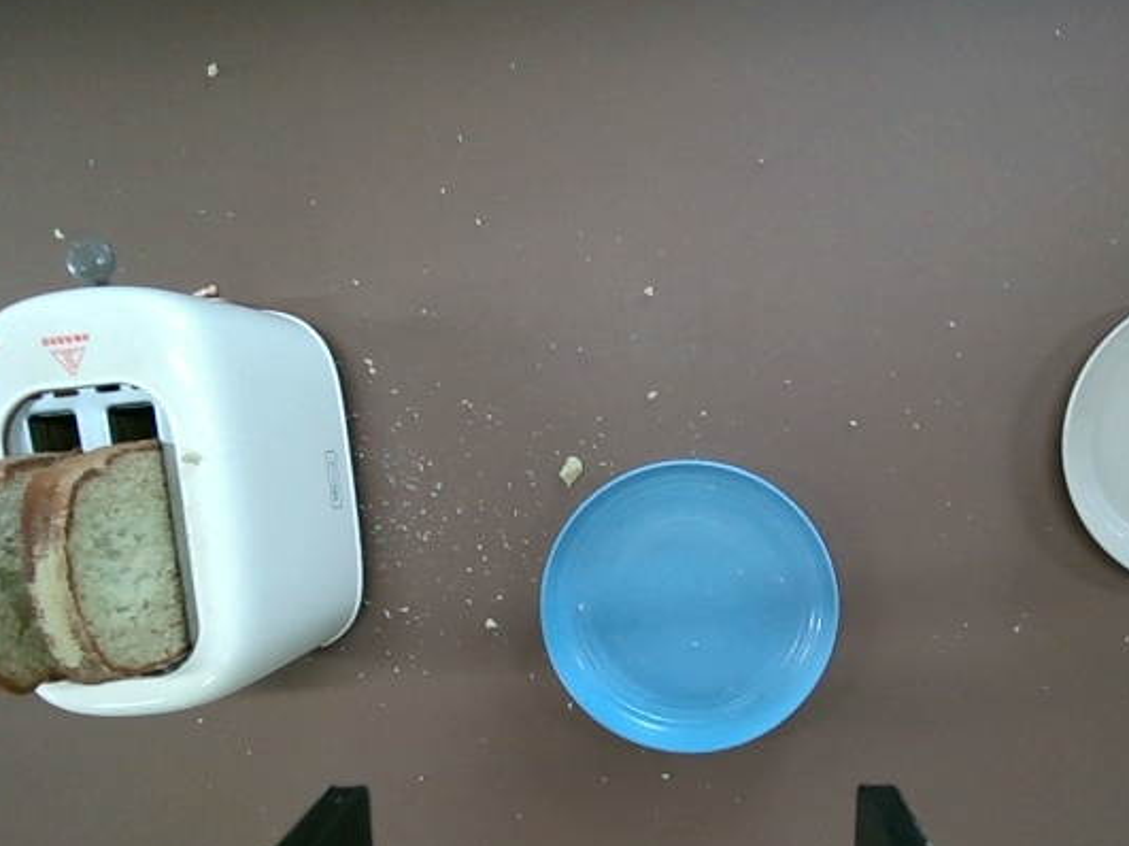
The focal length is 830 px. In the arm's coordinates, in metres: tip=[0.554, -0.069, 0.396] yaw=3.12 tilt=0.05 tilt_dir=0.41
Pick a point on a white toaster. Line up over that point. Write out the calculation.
White toaster: at (88, 366)
Spot straight below the gripper: (682, 519)
Gap right in the image ≈ -0.290 m
Gap up in the image ≈ 0.102 m
Image right, in the arm's axes = (cos(yaw), sin(yaw)) = (cos(3.12), sin(3.12)) = (-1.000, 0.022)
Image up, in the arm's axes = (-sin(yaw), cos(yaw)) = (-0.022, -1.000)
Move = gap right × image right + gap up × image up = -0.290 × (-1.000, 0.022) + 0.102 × (-0.022, -1.000) = (0.288, -0.108) m
Goal = tip + move = (0.554, -0.069) + (0.288, -0.108) = (0.842, -0.177) m
Length of the move = √(0.288² + (-0.108)²) = 0.308 m
Lined up to begin with (within 0.02 m)? 0.308 ≥ 0.02, so no
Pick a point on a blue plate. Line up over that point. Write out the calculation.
Blue plate: at (692, 604)
Spot straight below the gripper: (682, 519)
Gap right in the image ≈ 0.005 m
Gap up in the image ≈ -0.059 m
Image right, in the arm's axes = (cos(yaw), sin(yaw)) = (cos(3.12), sin(3.12)) = (-1.000, 0.022)
Image up, in the arm's axes = (-sin(yaw), cos(yaw)) = (-0.022, -1.000)
Move = gap right × image right + gap up × image up = 0.005 × (-1.000, 0.022) + (-0.059) × (-0.022, -1.000) = (-0.004, 0.059) m
Goal = tip + move = (0.554, -0.069) + (-0.004, 0.059) = (0.550, -0.010) m
Length of the move = √((-0.004)² + 0.059²) = 0.059 m
Lined up to begin with (within 0.02 m)? 0.059 ≥ 0.02, so no
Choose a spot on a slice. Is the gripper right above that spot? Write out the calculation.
Slice: at (105, 589)
Spot straight below the gripper: (682, 519)
Gap right in the image ≈ -0.254 m
Gap up in the image ≈ 0.000 m
Image right, in the arm's axes = (cos(yaw), sin(yaw)) = (cos(3.12), sin(3.12)) = (-1.000, 0.022)
Image up, in the arm's axes = (-sin(yaw), cos(yaw)) = (-0.022, -1.000)
Move = gap right × image right + gap up × image up = -0.254 × (-1.000, 0.022) + 0.000 × (-0.022, -1.000) = (0.254, -0.006) m
Goal = tip + move = (0.554, -0.069) + (0.254, -0.006) = (0.808, -0.075) m
Length of the move = √(0.254² + (-0.006)²) = 0.254 m
Lined up (within 0.02 m)? 0.254 ≥ 0.02, so no
